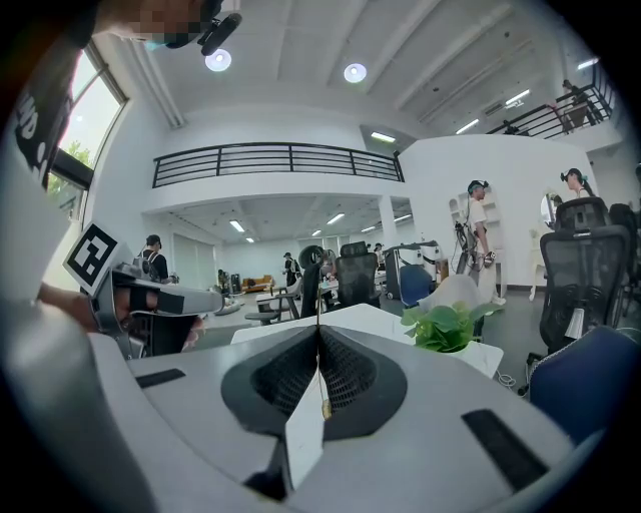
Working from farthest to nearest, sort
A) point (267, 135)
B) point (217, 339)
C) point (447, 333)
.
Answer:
point (267, 135)
point (217, 339)
point (447, 333)

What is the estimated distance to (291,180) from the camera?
2.646 m

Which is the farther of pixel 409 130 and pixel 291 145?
pixel 409 130

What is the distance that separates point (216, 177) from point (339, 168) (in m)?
2.536

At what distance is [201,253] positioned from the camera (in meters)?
4.802

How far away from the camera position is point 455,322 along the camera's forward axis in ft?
0.698

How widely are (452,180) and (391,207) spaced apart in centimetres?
144.0

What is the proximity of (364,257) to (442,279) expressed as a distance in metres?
1.901

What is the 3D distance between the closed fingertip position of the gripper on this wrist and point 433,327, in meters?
0.266

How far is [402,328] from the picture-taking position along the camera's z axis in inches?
19.41

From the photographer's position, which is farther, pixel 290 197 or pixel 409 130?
pixel 409 130

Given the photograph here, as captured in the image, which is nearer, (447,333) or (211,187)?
(447,333)

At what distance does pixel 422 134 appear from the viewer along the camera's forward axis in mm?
4077

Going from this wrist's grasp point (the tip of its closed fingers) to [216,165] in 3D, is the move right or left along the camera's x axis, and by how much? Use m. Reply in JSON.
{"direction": "left", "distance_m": 2.049}

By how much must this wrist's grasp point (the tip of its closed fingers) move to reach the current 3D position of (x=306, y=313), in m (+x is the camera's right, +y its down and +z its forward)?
(-0.090, 0.361, 0.893)

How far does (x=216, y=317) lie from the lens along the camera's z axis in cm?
363.2

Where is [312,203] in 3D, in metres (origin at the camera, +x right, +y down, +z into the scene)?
(-0.209, -1.276, 3.804)

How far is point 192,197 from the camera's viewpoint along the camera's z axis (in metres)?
2.130

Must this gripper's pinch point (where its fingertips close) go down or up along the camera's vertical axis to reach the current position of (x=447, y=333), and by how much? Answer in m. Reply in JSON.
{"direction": "down", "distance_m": 0.090}

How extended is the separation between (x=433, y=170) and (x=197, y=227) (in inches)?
269.46

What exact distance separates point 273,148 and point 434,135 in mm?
6124

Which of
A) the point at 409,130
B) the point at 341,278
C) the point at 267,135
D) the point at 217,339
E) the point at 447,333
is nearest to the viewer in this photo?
the point at 447,333

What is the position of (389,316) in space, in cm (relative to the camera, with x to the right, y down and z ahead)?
(30.4, 28.2, 61.4)

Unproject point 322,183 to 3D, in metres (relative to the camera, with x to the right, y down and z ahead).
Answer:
(0.019, -1.362, 2.817)

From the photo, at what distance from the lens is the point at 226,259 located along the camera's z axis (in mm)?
5655

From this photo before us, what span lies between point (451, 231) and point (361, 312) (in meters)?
3.043

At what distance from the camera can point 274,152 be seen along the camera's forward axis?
275.8 centimetres
